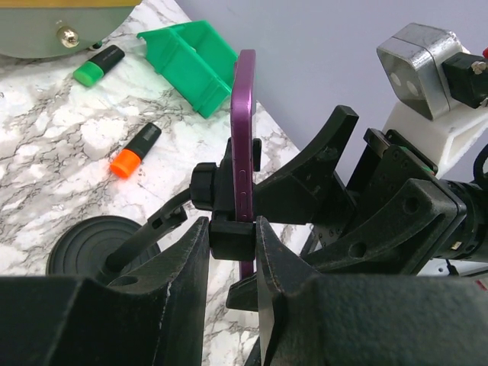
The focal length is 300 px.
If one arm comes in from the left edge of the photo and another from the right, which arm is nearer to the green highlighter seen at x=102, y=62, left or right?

left

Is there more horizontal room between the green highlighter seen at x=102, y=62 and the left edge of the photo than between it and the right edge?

no

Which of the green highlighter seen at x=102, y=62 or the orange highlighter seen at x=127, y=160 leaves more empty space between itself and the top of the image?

the orange highlighter

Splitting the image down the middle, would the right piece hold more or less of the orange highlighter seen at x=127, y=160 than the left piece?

less

